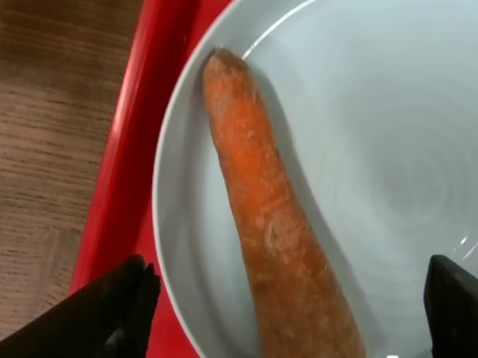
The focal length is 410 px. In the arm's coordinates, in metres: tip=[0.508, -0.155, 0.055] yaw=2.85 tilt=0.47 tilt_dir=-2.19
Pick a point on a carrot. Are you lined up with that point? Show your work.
Carrot: at (306, 321)
Going straight down, the gripper lands at: (268, 234)
Gap right in the picture ~ 0.012 m
Gap up in the picture ~ -0.026 m
Picture right, in the arm's axes = (cos(yaw), sin(yaw)) = (cos(2.85), sin(2.85)) = (-0.958, 0.287)
Picture up, in the arm's axes = (-sin(yaw), cos(yaw)) = (-0.287, -0.958)
Move = gap right * picture right + gap up * picture up = 0.012 * (-0.958, 0.287) + (-0.026) * (-0.287, -0.958) = (-0.004, 0.028) m
Goal = tip + move = (0.508, -0.155) + (-0.004, 0.028) = (0.504, -0.127) m
Distance to move = sqrt((-0.004)**2 + 0.028**2) = 0.028 m
Lined up (within 0.02 m)? 0.028 >= 0.02, so no
